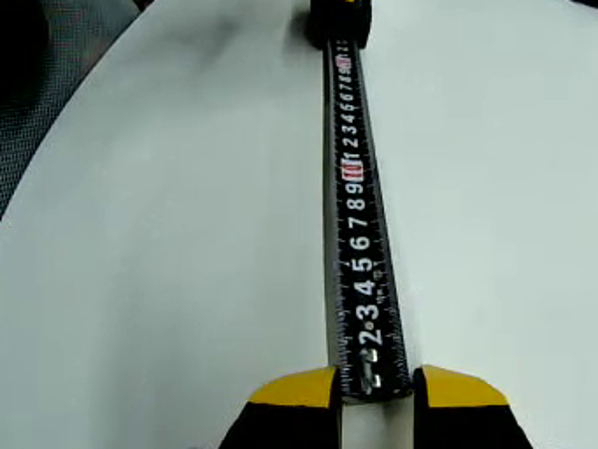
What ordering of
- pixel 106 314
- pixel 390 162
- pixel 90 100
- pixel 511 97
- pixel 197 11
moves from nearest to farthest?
pixel 106 314
pixel 390 162
pixel 511 97
pixel 90 100
pixel 197 11

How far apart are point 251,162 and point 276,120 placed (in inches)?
1.35

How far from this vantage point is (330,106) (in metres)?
0.200

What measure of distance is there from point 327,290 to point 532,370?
0.296 ft

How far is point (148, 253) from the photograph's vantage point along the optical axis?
170 mm

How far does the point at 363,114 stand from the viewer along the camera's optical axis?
191 millimetres

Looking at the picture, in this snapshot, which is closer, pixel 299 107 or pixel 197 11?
pixel 299 107

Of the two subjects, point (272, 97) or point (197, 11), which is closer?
point (272, 97)

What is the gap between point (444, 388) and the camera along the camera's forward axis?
0.285ft

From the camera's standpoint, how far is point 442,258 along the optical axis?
0.151m

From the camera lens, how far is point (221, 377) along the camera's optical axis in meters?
0.135

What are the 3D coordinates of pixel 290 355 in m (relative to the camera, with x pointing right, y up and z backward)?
(-0.005, -0.050, -0.138)

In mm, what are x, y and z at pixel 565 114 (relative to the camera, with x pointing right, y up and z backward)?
(176, 72, -193)

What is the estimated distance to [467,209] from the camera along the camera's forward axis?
6.43 inches

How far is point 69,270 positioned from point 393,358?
0.533 feet

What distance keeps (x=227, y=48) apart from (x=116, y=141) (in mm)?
117

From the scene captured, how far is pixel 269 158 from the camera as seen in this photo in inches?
7.67

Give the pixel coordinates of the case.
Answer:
[341, 6]
